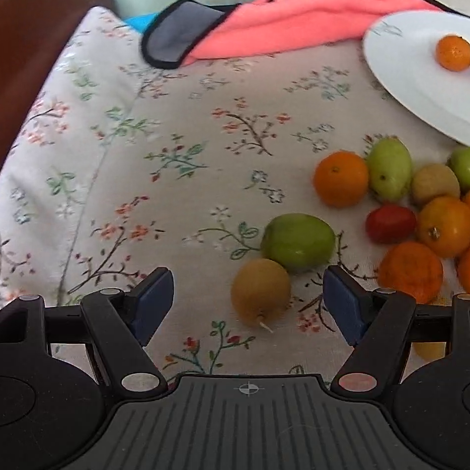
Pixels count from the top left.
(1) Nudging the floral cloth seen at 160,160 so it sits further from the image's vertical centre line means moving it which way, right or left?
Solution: Left.
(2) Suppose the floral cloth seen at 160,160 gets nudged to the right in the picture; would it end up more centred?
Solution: Yes.
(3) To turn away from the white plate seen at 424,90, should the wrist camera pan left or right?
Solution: Left.
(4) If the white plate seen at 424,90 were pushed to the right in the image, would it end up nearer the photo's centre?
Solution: No.
